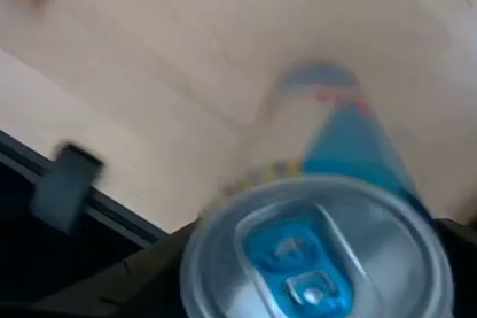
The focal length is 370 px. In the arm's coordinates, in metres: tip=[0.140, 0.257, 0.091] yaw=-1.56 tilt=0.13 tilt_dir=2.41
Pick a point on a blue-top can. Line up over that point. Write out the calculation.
Blue-top can: pixel (313, 265)
Spot straight below the gripper: (328, 227)
Gap right in the picture ~ -0.003 m
Gap up in the picture ~ 0.004 m
Picture right, in the arm's axes = (cos(yaw), sin(yaw)) = (cos(-1.56), sin(-1.56)) = (0.011, -1.000)
Picture up, in the arm's axes = (-sin(yaw), cos(yaw)) = (1.000, 0.011)
Move = gap right * picture right + gap up * picture up = -0.003 * (0.011, -1.000) + 0.004 * (1.000, 0.011) = (0.004, 0.003) m
Goal = tip + move = (0.140, 0.257) + (0.004, 0.003) = (0.144, 0.260) m
Length of the move = sqrt(0.004**2 + 0.003**2) = 0.005 m
Lined up already (within 0.02 m)? 0.005 < 0.02, so yes
